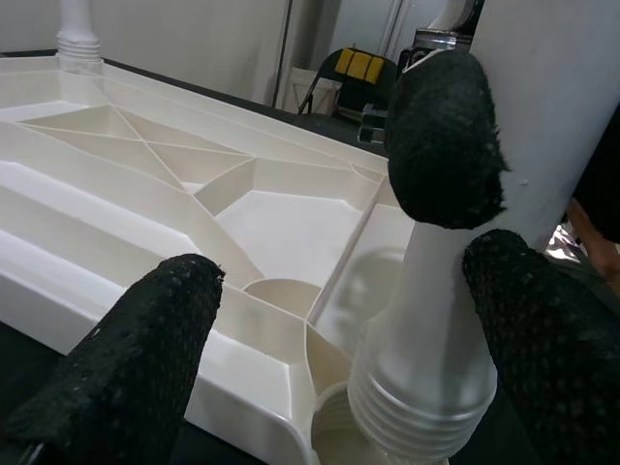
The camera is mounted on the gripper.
1. What's the depth to the spot at pixel (451,259) in cm? Tell me briefly.
Depth: 9.8 cm.
2. Where along the depth axis is the spot at pixel (456,375), counting from the camera in cm? Tell me briefly.
I'd estimate 10.7 cm.
3. How far does the camera sit from the spot at pixel (599,156) in cm? Tell me briefly.
I'd say 8.9 cm.
4. Please give distance of the spot at pixel (599,156) from the spot at pixel (554,280). In cm, please. Tell me briefly.
Just about 3.8 cm.
5. The spot at pixel (475,270) is how far from the camera in cm? Tell me briefly.
That's 8.9 cm.
6. distance from camera to the spot at pixel (439,144) in cm? Tell me briefly.
The spot at pixel (439,144) sits about 7.2 cm away.
7. What's the depth of the spot at pixel (181,294) in this frame in cm? Tell me briefly.
Somewhere near 7.7 cm.
